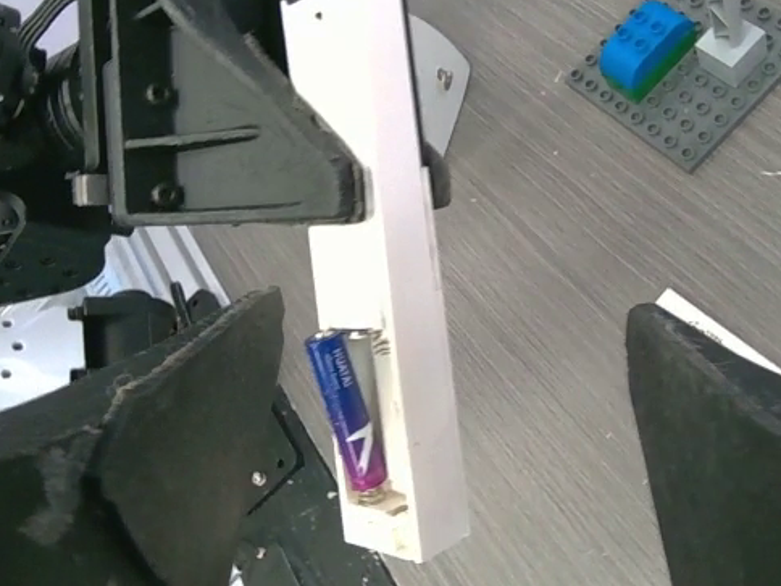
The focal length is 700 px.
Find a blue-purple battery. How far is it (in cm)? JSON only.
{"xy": [339, 347], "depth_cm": 18.0}
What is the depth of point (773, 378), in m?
0.099
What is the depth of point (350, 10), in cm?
17.6
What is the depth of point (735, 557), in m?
0.089
